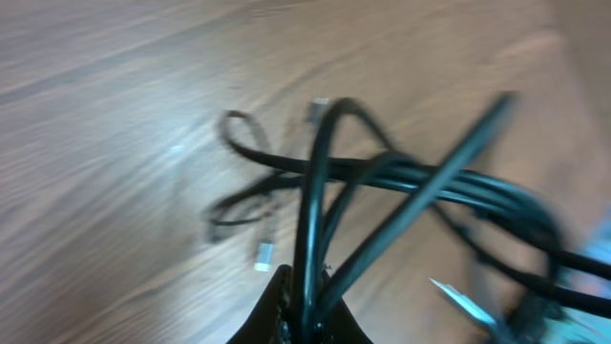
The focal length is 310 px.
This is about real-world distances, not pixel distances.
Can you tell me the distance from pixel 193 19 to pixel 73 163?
0.20 m

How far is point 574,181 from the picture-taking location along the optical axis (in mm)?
641

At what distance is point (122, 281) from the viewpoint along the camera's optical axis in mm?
293

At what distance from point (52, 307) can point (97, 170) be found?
125mm

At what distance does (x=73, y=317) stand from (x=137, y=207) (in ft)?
0.35

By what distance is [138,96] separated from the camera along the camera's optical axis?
315mm

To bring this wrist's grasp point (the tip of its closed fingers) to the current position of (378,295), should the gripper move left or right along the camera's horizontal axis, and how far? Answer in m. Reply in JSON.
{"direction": "right", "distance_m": 0.097}

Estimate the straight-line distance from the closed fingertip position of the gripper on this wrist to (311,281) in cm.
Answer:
2.4

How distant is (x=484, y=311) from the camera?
49.2 cm

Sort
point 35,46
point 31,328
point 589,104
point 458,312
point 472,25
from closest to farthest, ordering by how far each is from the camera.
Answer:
1. point 31,328
2. point 35,46
3. point 458,312
4. point 472,25
5. point 589,104

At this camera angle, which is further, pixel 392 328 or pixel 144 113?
pixel 392 328

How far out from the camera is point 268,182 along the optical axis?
363 mm

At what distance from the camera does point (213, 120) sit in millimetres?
344

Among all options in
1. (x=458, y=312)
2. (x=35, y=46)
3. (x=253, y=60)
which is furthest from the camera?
(x=458, y=312)

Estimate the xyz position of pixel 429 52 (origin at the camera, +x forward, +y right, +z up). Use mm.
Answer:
(500, 199, 195)

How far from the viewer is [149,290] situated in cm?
30.2

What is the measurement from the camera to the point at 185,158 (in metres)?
0.33

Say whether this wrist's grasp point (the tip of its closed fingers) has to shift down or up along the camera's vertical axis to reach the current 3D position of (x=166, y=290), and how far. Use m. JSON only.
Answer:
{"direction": "down", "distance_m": 0.084}

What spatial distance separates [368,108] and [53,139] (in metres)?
0.36

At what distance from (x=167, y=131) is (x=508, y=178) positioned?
558mm

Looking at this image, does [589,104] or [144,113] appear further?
[589,104]

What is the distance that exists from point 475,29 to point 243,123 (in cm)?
47.4

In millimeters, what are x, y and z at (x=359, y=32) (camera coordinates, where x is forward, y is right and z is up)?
(444, 76, 202)

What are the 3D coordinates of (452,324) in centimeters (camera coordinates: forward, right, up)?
(46.1, 22.0, -22.8)

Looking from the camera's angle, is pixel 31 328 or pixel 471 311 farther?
pixel 471 311

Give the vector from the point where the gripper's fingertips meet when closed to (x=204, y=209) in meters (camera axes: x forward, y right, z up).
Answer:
(0.236, -0.108, -0.006)

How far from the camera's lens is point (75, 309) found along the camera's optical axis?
0.28 m
